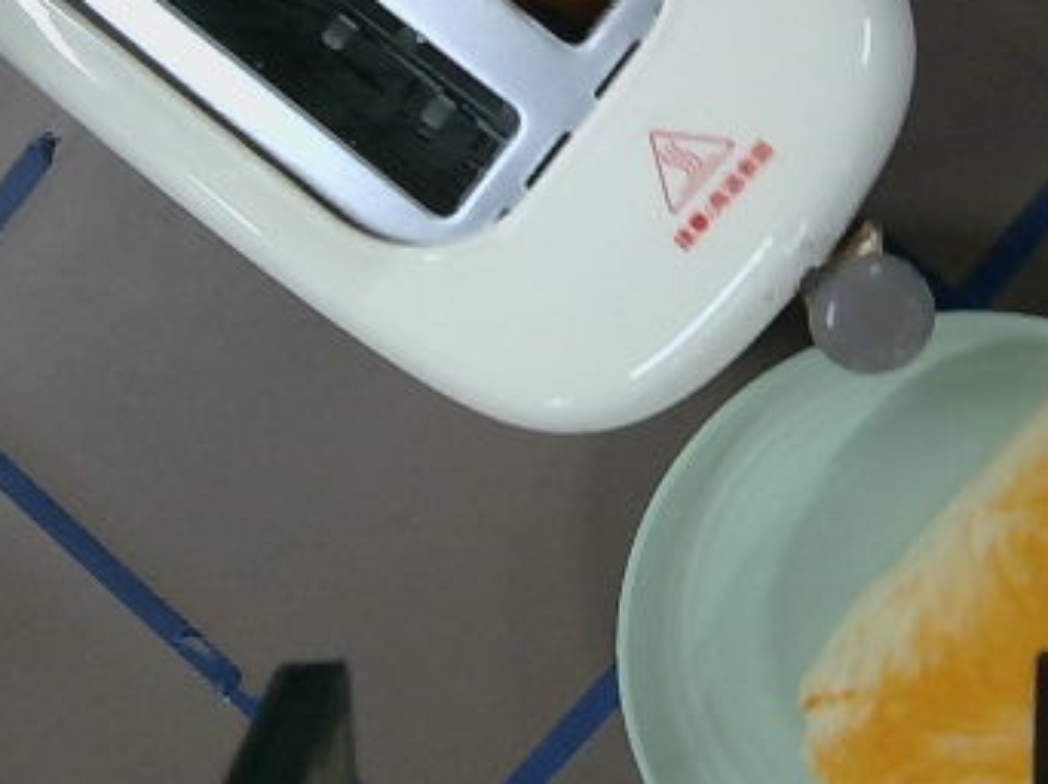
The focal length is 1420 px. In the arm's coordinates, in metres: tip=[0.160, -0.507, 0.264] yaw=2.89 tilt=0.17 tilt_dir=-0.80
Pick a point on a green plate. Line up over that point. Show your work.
Green plate: pixel (798, 497)
Going straight down, the gripper lands at: (752, 401)
Error right in the picture ≈ 0.012 m
Error up in the picture ≈ -0.032 m
Picture right, in the arm's axes = (cos(yaw), sin(yaw)) = (cos(2.89), sin(2.89)) = (-0.969, 0.249)
Picture up, in the arm's axes = (-sin(yaw), cos(yaw)) = (-0.249, -0.969)
Move = error right * picture right + error up * picture up = 0.012 * (-0.969, 0.249) + (-0.032) * (-0.249, -0.969) = (-0.004, 0.034) m
Goal = tip + move = (0.160, -0.507) + (-0.004, 0.034) = (0.156, -0.473) m
Distance to move = sqrt((-0.004)^2 + 0.034^2) = 0.034 m
Already lined up (within 0.02 m)? 0.034 >= 0.02, so no
